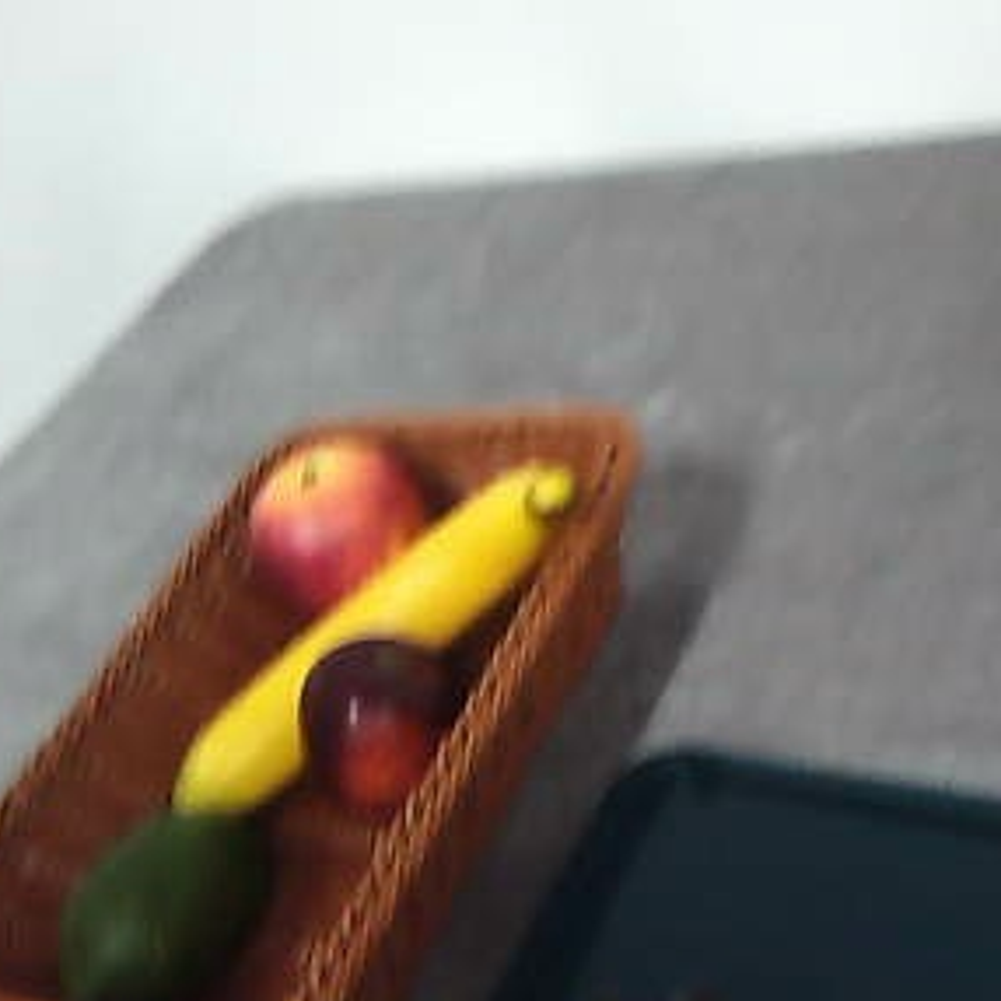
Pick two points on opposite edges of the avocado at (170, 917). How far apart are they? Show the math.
Physical size ≈ 6.3 cm
Edges: (64, 917), (260, 917)
Size in the image = 260 - 64 = 196 px
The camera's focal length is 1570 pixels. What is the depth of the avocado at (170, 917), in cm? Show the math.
Depth = focal length · physical size / size in the image = 1570 · 6.3 / 196 = 50.5 cm
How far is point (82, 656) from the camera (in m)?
0.741
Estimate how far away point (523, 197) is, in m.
0.890
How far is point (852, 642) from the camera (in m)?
0.562
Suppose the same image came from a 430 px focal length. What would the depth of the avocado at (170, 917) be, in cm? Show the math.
Depth = focal length · physical size / size in the image = 430 · 6.3 / 196 = 13.8 cm
